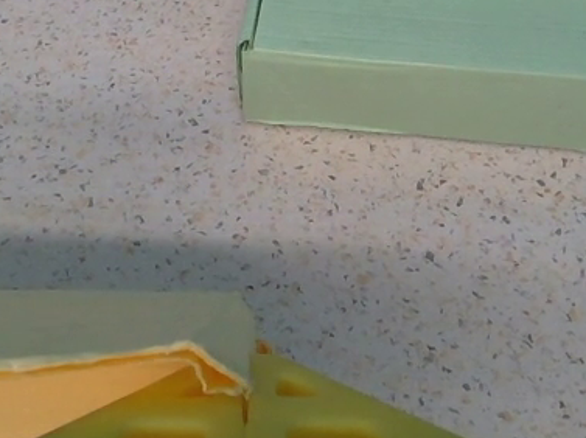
I'd like the distance from the camera to pixel (485, 39).
Answer:
23.3 centimetres.
Which is farther from the spot the photo was taken from, pixel (484, 191) or pixel (254, 378)?
Answer:
pixel (484, 191)
Pixel (546, 253) is how far from the camera?
Answer:
That's 23.4 centimetres.
Is it the case that pixel (30, 6) lies farther from the camera than pixel (509, 376)?
Answer:
Yes.
Compute the depth of pixel (552, 160) in camera coordinates.
Answer:
25.6 centimetres or so.
Kindly provide the distance between pixel (552, 160) and pixel (509, 376).
Answer:
Estimated: 9.5 centimetres.
What's the spatial distance between pixel (546, 253) and pixel (254, 378)?
Answer:
About 17.9 centimetres.
